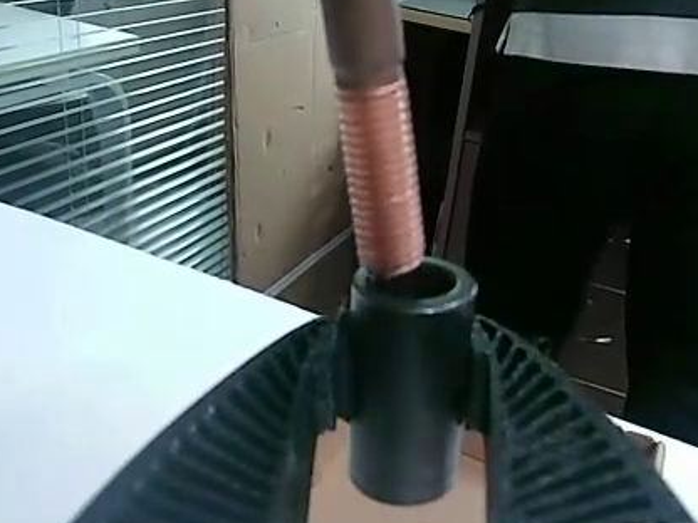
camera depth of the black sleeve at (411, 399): 13.1 cm
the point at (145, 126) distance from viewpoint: 103.9 cm
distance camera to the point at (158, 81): 103.1 cm
